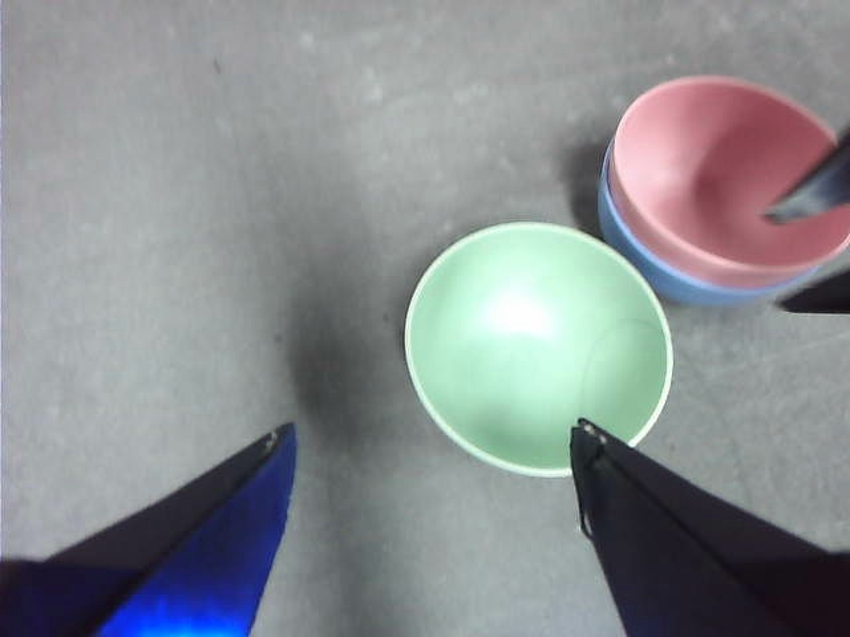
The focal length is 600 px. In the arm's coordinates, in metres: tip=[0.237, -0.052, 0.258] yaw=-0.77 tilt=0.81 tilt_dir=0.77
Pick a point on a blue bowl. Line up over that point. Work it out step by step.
Blue bowl: pixel (668, 282)
Where the gripper would land: (425, 551)
Gap right in the image: about 0.149 m
Gap up in the image: about 0.149 m
Image right, in the arm's axes = (cos(yaw), sin(yaw)) = (cos(-0.77), sin(-0.77)) = (0.718, -0.696)
Image up, in the arm's axes = (-sin(yaw), cos(yaw)) = (0.696, 0.718)
Move = gap right * image right + gap up * image up = 0.149 * (0.718, -0.696) + 0.149 * (0.696, 0.718) = (0.211, 0.003) m
Target = tip + move = (0.237, -0.052) + (0.211, 0.003) = (0.448, -0.049) m
Distance to move = sqrt(0.211^2 + 0.003^2) = 0.211 m
Lined up before moving (within 0.02 m)? 0.211 >= 0.02, so no
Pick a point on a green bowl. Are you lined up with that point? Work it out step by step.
Green bowl: pixel (535, 331)
Where the gripper would land: (425, 551)
Gap right in the image: about 0.076 m
Gap up in the image: about 0.139 m
Image right, in the arm's axes = (cos(yaw), sin(yaw)) = (cos(-0.77), sin(-0.77)) = (0.718, -0.696)
Image up, in the arm's axes = (-sin(yaw), cos(yaw)) = (0.696, 0.718)
Move = gap right * image right + gap up * image up = 0.076 * (0.718, -0.696) + 0.139 * (0.696, 0.718) = (0.151, 0.047) m
Target = tip + move = (0.237, -0.052) + (0.151, 0.047) = (0.388, -0.005) m
Distance to move = sqrt(0.151^2 + 0.047^2) = 0.158 m
Lined up (within 0.02 m)? 0.158 >= 0.02, so no
